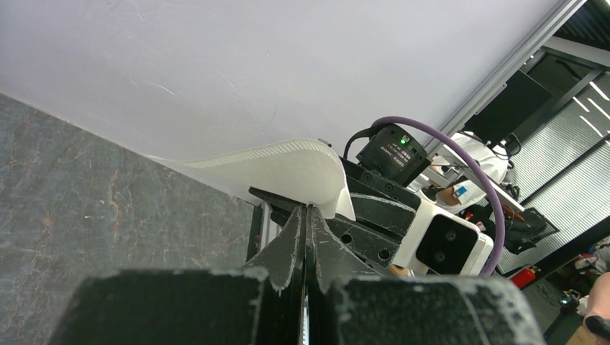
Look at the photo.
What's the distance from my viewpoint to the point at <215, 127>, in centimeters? 80.1 cm
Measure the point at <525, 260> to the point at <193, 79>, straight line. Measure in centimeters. 428.8 cm
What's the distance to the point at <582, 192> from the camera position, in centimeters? 366.0 cm
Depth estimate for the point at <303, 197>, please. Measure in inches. 6.4 in
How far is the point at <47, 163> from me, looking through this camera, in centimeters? 60.6 cm
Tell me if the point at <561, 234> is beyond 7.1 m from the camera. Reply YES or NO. NO
